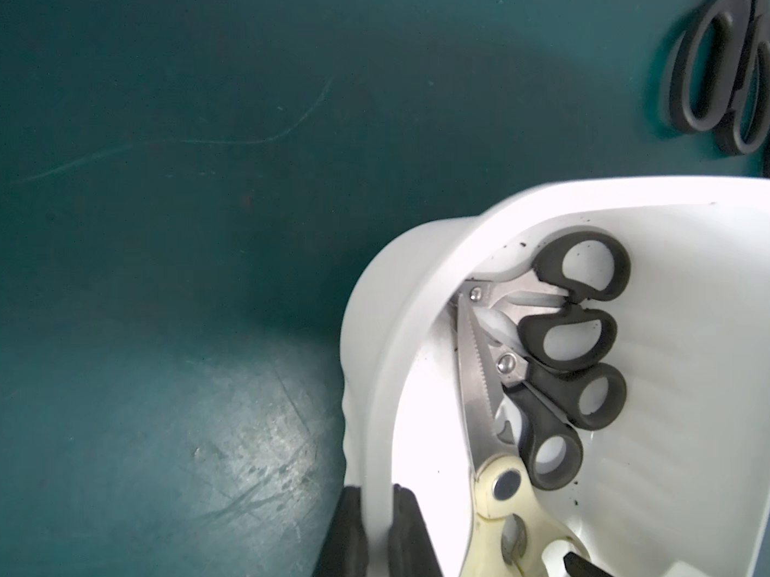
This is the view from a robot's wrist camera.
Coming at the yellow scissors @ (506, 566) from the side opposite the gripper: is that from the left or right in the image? right
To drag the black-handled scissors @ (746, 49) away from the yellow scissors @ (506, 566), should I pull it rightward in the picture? yes
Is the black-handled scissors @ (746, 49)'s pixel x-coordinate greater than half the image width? yes
